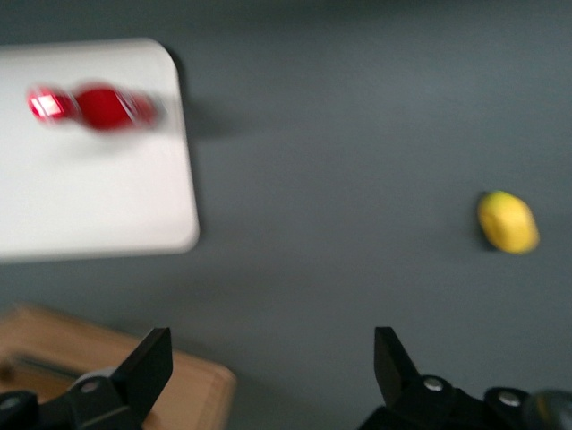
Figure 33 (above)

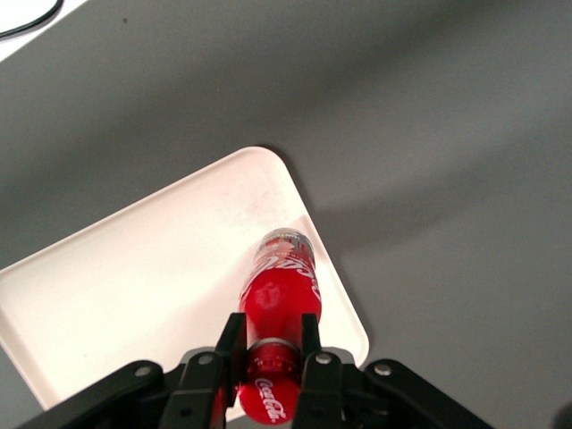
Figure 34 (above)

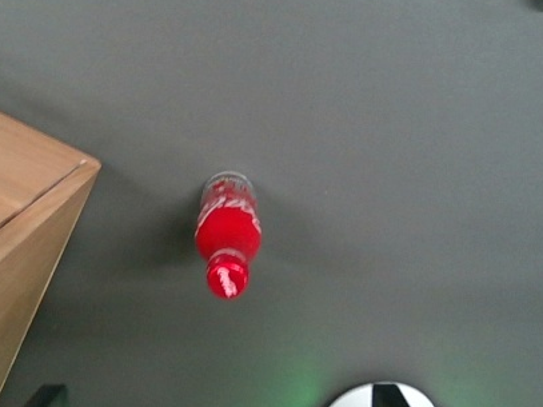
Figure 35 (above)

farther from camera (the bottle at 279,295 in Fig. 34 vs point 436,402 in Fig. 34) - the bottle at 279,295 in Fig. 34
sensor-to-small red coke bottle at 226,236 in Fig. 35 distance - 37.3 centimeters
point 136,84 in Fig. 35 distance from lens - 46.4 centimeters
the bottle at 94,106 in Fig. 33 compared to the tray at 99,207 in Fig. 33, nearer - the bottle
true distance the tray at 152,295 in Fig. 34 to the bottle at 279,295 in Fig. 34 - 24.1 centimeters
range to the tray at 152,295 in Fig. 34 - 37.5 centimeters
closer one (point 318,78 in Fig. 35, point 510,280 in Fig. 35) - point 318,78 in Fig. 35
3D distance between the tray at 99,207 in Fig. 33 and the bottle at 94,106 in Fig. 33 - 19.9 centimeters
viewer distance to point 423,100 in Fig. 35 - 49.3 centimeters
